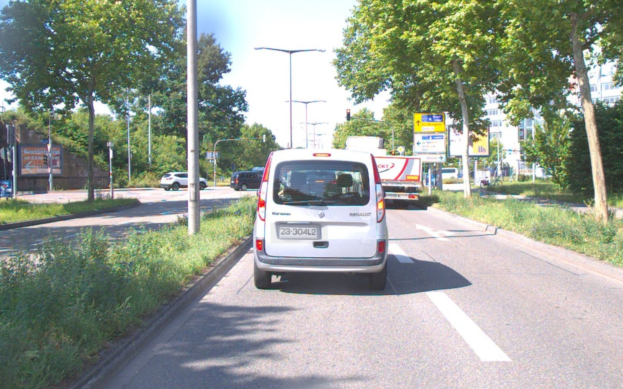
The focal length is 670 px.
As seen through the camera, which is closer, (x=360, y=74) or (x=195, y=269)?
(x=195, y=269)

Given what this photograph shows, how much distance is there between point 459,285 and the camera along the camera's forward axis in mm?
9373

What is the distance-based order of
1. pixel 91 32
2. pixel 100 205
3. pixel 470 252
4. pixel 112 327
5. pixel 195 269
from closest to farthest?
pixel 112 327
pixel 195 269
pixel 470 252
pixel 91 32
pixel 100 205

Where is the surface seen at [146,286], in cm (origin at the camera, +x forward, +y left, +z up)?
(718, 174, -93)

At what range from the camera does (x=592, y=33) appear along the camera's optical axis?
17062 millimetres

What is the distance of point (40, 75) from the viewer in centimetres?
3096

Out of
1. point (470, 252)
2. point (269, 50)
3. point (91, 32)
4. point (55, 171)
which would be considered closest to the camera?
point (470, 252)

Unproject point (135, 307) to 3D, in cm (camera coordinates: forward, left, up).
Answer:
(627, 162, -99)

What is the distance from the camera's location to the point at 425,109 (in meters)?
44.3

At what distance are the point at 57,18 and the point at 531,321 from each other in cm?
2673

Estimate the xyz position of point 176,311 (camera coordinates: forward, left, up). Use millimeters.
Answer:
(7159, 1421, -1169)

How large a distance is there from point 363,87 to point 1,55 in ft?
68.4

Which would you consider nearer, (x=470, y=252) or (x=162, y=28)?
(x=470, y=252)

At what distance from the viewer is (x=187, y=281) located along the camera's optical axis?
8223 millimetres

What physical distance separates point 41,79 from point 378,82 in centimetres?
1948

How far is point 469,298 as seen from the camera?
328 inches

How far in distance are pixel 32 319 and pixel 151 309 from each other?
1259 mm

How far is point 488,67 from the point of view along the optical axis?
26.9 metres

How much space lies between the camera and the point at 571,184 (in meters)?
35.2

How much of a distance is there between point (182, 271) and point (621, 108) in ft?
90.9

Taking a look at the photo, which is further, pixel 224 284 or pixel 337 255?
pixel 224 284

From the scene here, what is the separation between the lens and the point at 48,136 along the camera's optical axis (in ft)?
213

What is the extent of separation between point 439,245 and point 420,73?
26.5m
